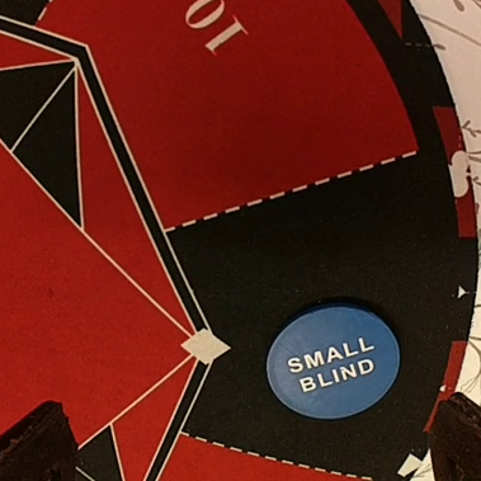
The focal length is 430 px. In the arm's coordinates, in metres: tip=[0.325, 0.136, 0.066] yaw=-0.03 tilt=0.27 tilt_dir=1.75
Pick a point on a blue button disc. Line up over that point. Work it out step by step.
Blue button disc: pixel (334, 362)
Spot straight below the gripper: (259, 328)
Offset right in the image ≈ 0.026 m
Offset up in the image ≈ -0.013 m
Image right, in the arm's axes = (cos(yaw), sin(yaw)) = (cos(-0.03), sin(-0.03)) = (1.000, -0.030)
Image up, in the arm's axes = (-sin(yaw), cos(yaw)) = (0.030, 1.000)
Move = offset right × image right + offset up × image up = 0.026 × (1.000, -0.030) + (-0.013) × (0.030, 1.000) = (0.026, -0.014) m
New position = tip + move = (0.325, 0.136) + (0.026, -0.014) = (0.351, 0.122) m
Length of the move = √(0.026² + (-0.014)²) = 0.030 m
Already lined up (within 0.02 m)? 0.030 ≥ 0.02, so no
